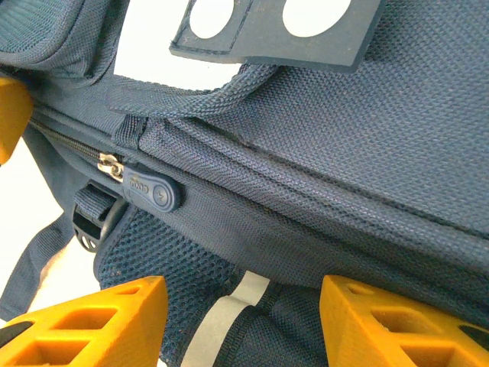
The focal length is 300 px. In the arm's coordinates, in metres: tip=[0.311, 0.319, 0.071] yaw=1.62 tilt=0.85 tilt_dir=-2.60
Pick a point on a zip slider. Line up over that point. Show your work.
Zip slider: pixel (109, 164)
Going straight down, the gripper lands at: (275, 285)
Gap right in the image ≈ -0.063 m
Gap up in the image ≈ 0.048 m
Image right, in the arm's axes = (cos(yaw), sin(yaw)) = (cos(1.62), sin(1.62)) = (-0.049, 0.999)
Image up, in the arm's axes = (-sin(yaw), cos(yaw)) = (-0.999, -0.049)
Move = gap right × image right + gap up × image up = -0.063 × (-0.049, 0.999) + 0.048 × (-0.999, -0.049) = (-0.045, -0.065) m
New position = tip + move = (0.311, 0.319) + (-0.045, -0.065) = (0.266, 0.254) m
Distance to move = √((-0.045)² + (-0.065)²) = 0.079 m
Already lined up (within 0.02 m)? 0.079 ≥ 0.02, so no
